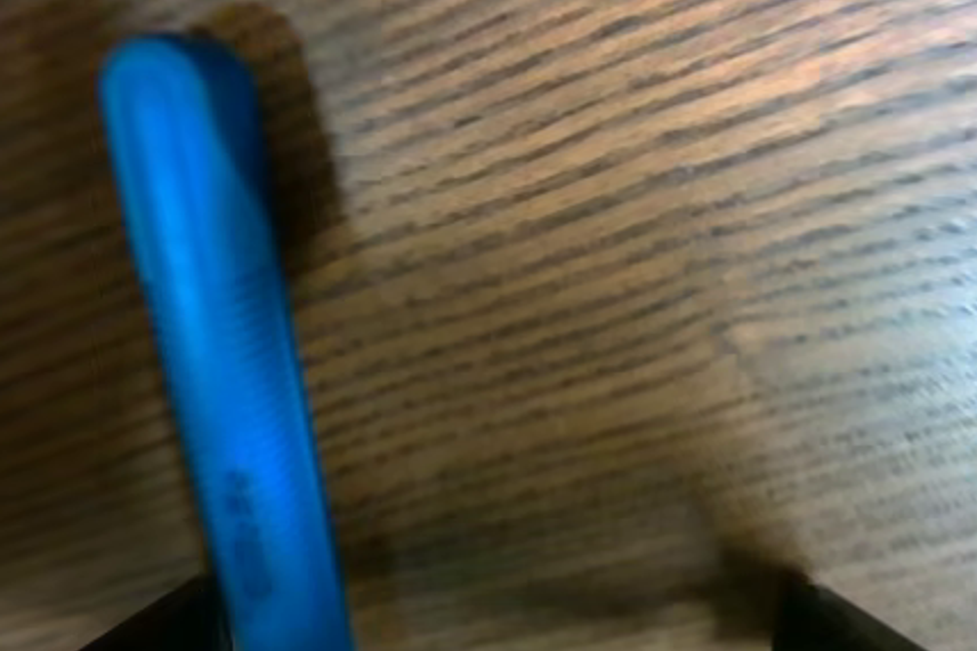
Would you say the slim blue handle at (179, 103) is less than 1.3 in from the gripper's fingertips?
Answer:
No
